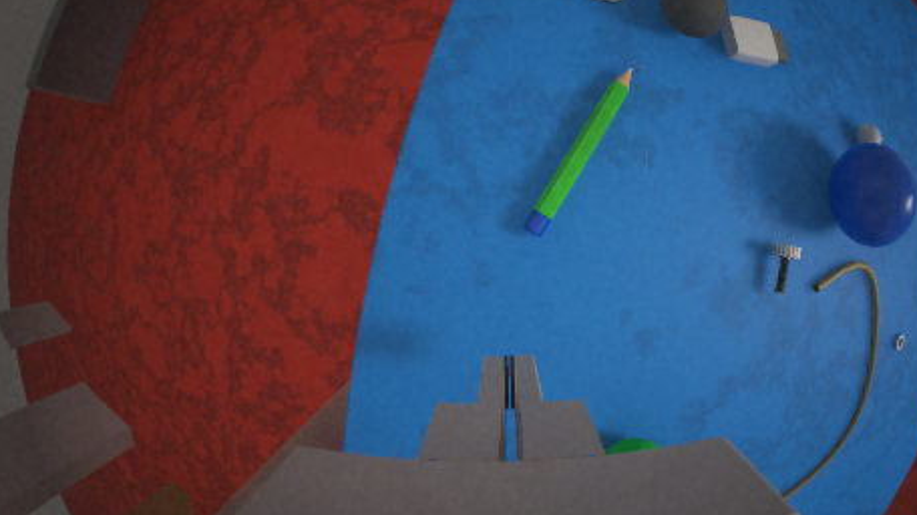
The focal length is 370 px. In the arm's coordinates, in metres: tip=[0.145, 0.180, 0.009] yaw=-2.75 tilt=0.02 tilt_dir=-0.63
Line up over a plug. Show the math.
Plug: at (753, 43)
Where the gripper would land: (509, 348)
Offset right in the image ≈ 0.151 m
Offset up in the image ≈ 0.178 m
Image right, in the arm's axes = (cos(yaw), sin(yaw)) = (cos(-2.75), sin(-2.75)) = (-0.924, -0.382)
Image up, in the arm's axes = (-sin(yaw), cos(yaw)) = (0.382, -0.924)
Move = offset right · image right + offset up · image up = 0.151 · (-0.924, -0.382) + 0.178 · (0.382, -0.924) = (-0.072, -0.222) m
Target = tip + move = (0.145, 0.180) + (-0.072, -0.222) = (0.073, -0.042) m
Length of the move = √((-0.072)² + (-0.222)²) = 0.233 m
Lined up to begin with (within 0.02 m)? 0.233 ≥ 0.02, so no
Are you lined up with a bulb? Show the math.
Bulb: at (867, 133)
Where the gripper would land: (509, 348)
Offset right in the image ≈ 0.259 m
Offset up in the image ≈ 0.134 m
Image right, in the arm's axes = (cos(yaw), sin(yaw)) = (cos(-2.75), sin(-2.75)) = (-0.924, -0.382)
Image up, in the arm's axes = (-sin(yaw), cos(yaw)) = (0.382, -0.924)
Move = offset right · image right + offset up · image up = 0.259 · (-0.924, -0.382) + 0.134 · (0.382, -0.924) = (-0.188, -0.223) m
Target = tip + move = (0.145, 0.180) + (-0.188, -0.223) = (-0.043, -0.043) m
Length of the move = √((-0.188)² + (-0.223)²) = 0.292 m
Lined up (within 0.02 m)? 0.292 ≥ 0.02, so no
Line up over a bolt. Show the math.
Bolt: at (785, 256)
Where the gripper would land: (509, 348)
Offset right in the image ≈ 0.161 m
Offset up in the image ≈ 0.047 m
Image right, in the arm's axes = (cos(yaw), sin(yaw)) = (cos(-2.75), sin(-2.75)) = (-0.924, -0.382)
Image up, in the arm's axes = (-sin(yaw), cos(yaw)) = (0.382, -0.924)
Move = offset right · image right + offset up · image up = 0.161 · (-0.924, -0.382) + 0.047 · (0.382, -0.924) = (-0.131, -0.105) m
Target = tip + move = (0.145, 0.180) + (-0.131, -0.105) = (0.014, 0.075) m
Length of the move = √((-0.131)² + (-0.105)²) = 0.168 m
Lined up to begin with (within 0.02 m)? 0.168 ≥ 0.02, so no
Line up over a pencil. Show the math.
Pencil: at (578, 155)
Where the gripper would land: (509, 348)
Offset right in the image ≈ 0.035 m
Offset up in the image ≈ 0.099 m
Image right, in the arm's axes = (cos(yaw), sin(yaw)) = (cos(-2.75), sin(-2.75)) = (-0.924, -0.382)
Image up, in the arm's axes = (-sin(yaw), cos(yaw)) = (0.382, -0.924)
Move = offset right · image right + offset up · image up = 0.035 · (-0.924, -0.382) + 0.099 · (0.382, -0.924) = (0.005, -0.105) m
Target = tip + move = (0.145, 0.180) + (0.005, -0.105) = (0.150, 0.075) m
Length of the move = √(0.005² + (-0.105)²) = 0.105 m
Lined up to begin with (within 0.02 m)? 0.105 ≥ 0.02, so no
